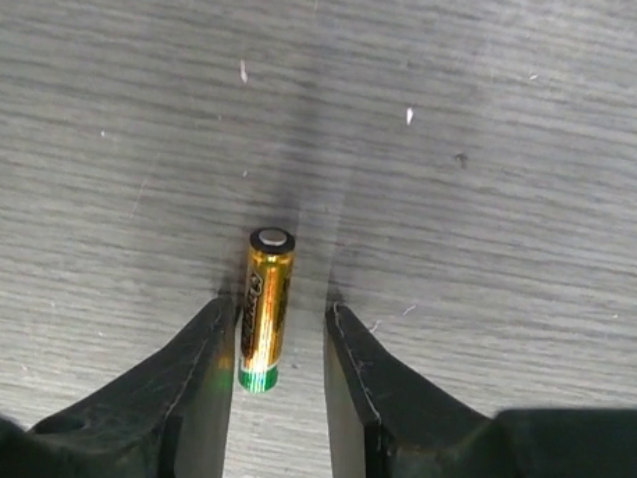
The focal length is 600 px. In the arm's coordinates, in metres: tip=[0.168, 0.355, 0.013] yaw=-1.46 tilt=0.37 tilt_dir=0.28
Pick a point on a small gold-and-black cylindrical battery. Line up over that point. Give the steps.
Small gold-and-black cylindrical battery: at (271, 242)
Where the gripper would land: (277, 315)
Gap right in the picture ≈ 0.000 m
Gap up in the picture ≈ 0.024 m
Picture right, in the arm's axes = (cos(yaw), sin(yaw)) = (cos(-1.46), sin(-1.46)) = (0.111, -0.994)
Picture up, in the arm's axes = (-sin(yaw), cos(yaw)) = (0.994, 0.111)
Move = gap right × picture right + gap up × picture up = 0.000 × (0.111, -0.994) + 0.024 × (0.994, 0.111) = (0.024, 0.003) m
Target = tip + move = (0.168, 0.355) + (0.024, 0.003) = (0.192, 0.358) m
Length of the move = √(0.024² + 0.003²) = 0.024 m
Lined up already (within 0.02 m)? 0.024 ≥ 0.02, so no
